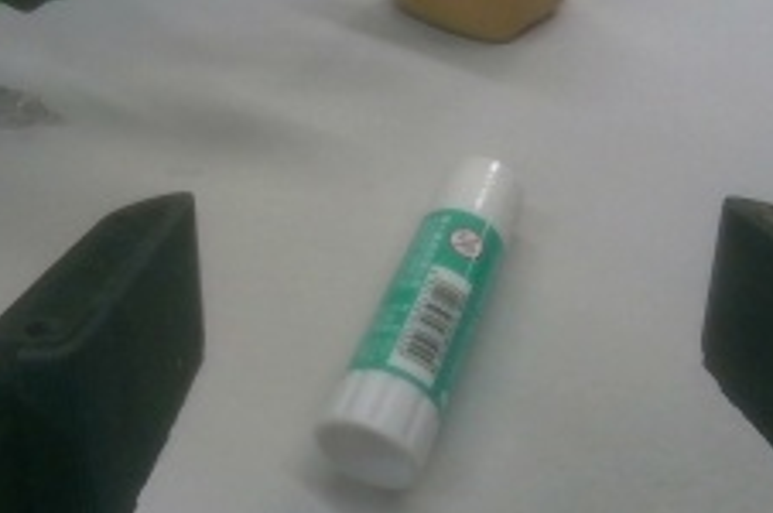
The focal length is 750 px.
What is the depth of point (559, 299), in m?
0.215
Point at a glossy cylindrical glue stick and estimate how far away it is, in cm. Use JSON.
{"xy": [377, 425], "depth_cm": 15.8}
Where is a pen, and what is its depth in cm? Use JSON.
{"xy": [5, 107], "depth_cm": 29.5}
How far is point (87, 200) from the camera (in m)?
0.256
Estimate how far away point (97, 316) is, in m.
0.069
